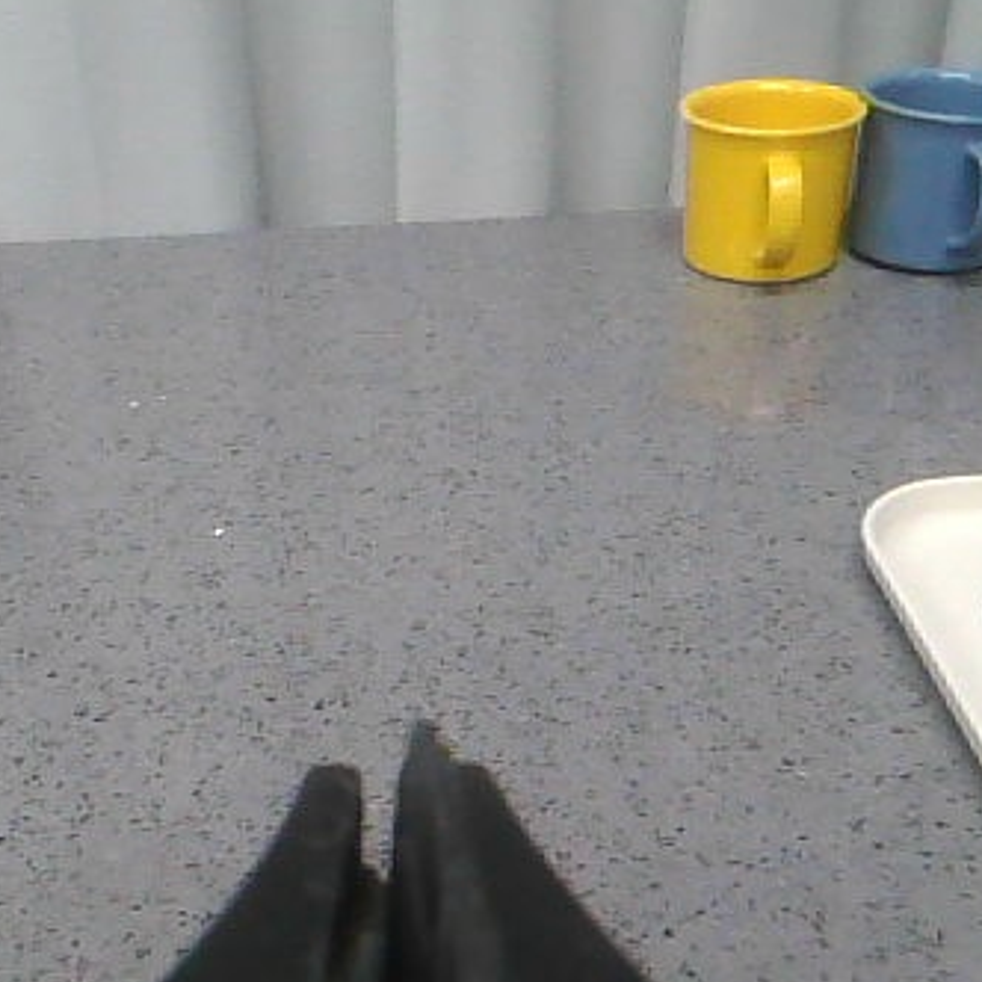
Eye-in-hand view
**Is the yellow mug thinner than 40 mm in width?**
No.

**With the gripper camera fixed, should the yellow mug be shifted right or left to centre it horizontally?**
Left.

